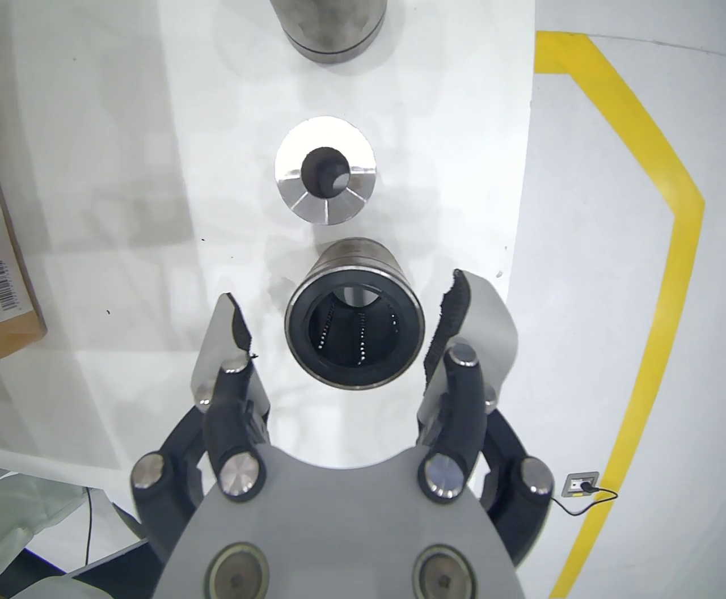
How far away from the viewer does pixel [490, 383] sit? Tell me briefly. 8.6cm from the camera.
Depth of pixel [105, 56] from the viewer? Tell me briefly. Roughly 13.3cm from the viewpoint.
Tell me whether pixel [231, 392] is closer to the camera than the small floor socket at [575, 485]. Yep.
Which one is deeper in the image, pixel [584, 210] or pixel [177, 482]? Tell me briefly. It's pixel [584, 210].
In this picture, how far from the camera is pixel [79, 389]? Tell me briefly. 20.3cm, roughly.
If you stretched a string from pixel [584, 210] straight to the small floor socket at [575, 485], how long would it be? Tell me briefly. Straight line: 97.3cm.
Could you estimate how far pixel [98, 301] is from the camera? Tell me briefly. Close to 17.8cm.
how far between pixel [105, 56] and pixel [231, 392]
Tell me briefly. approx 19.4cm
